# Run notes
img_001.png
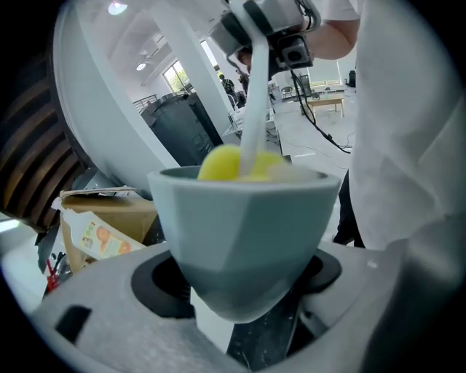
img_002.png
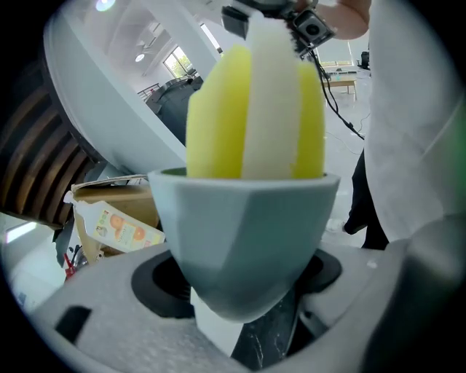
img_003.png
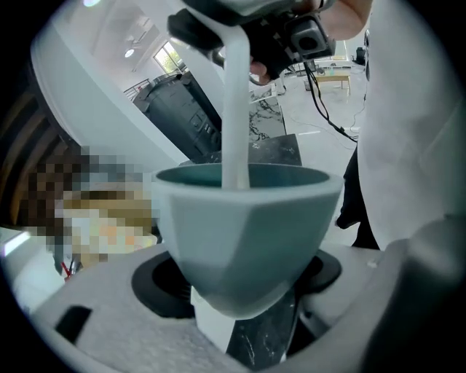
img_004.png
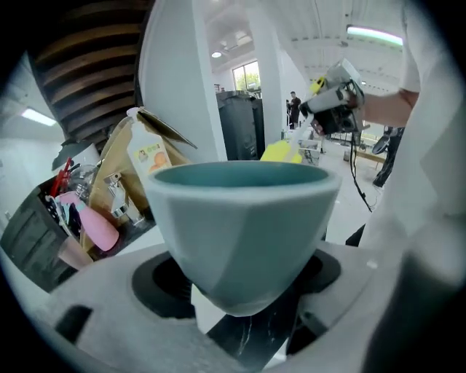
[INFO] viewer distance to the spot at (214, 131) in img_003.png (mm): 1160
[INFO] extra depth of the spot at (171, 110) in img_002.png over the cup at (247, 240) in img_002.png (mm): 651
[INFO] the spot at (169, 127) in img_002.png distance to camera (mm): 779
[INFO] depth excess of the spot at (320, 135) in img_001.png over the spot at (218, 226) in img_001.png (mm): 1607
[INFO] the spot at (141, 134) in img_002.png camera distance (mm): 574
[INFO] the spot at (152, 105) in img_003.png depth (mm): 585
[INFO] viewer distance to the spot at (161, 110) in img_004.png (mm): 1074
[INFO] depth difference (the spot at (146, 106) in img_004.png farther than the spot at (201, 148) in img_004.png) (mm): 417
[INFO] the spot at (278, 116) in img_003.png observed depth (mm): 723
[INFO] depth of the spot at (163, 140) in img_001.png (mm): 791
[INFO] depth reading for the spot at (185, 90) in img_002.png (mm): 758
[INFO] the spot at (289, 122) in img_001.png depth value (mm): 2401
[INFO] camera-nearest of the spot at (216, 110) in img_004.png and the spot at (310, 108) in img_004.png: spot at (310, 108) in img_004.png
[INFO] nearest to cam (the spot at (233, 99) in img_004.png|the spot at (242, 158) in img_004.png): spot at (233, 99) in img_004.png
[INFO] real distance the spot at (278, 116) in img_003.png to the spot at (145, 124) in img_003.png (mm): 907
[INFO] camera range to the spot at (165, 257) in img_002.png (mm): 53
